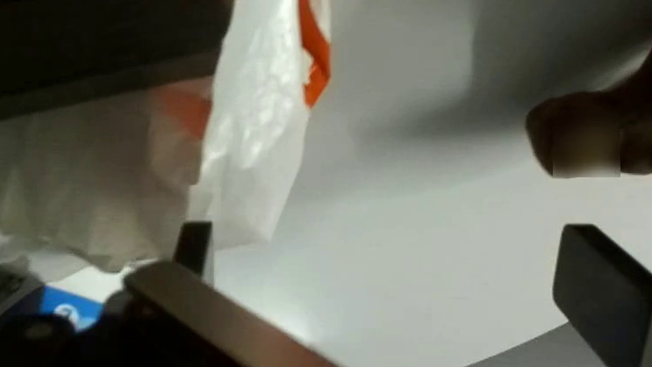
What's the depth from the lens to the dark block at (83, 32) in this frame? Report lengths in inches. 10.4
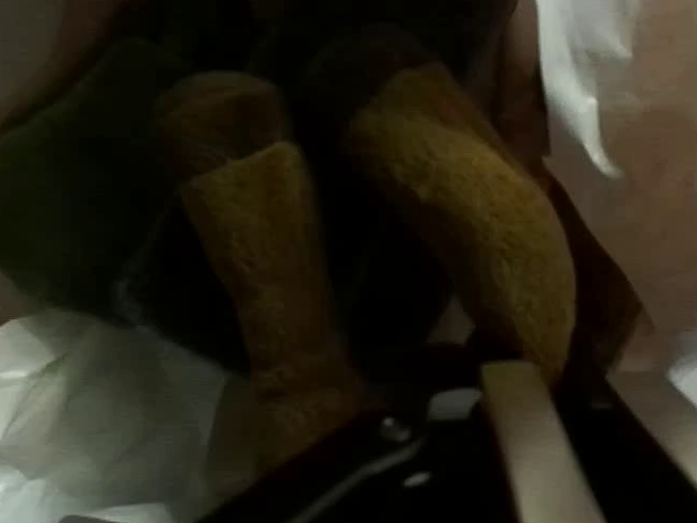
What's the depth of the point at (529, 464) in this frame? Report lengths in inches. 4.0
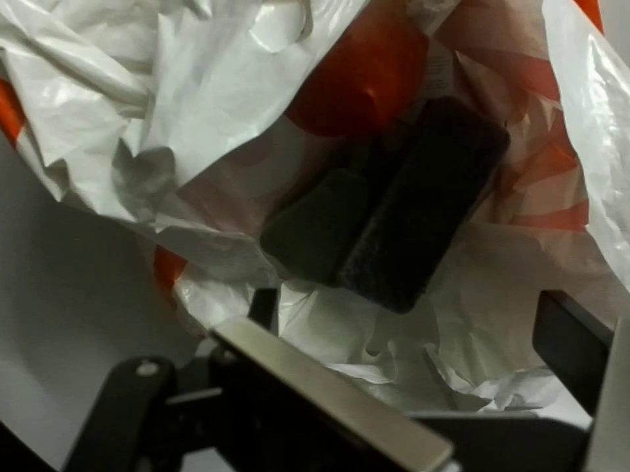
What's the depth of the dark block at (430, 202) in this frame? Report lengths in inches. 10.9
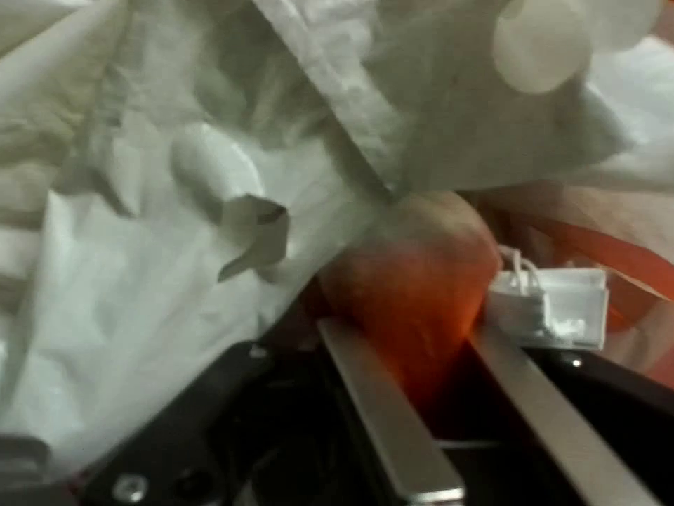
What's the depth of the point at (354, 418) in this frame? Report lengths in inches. 3.8
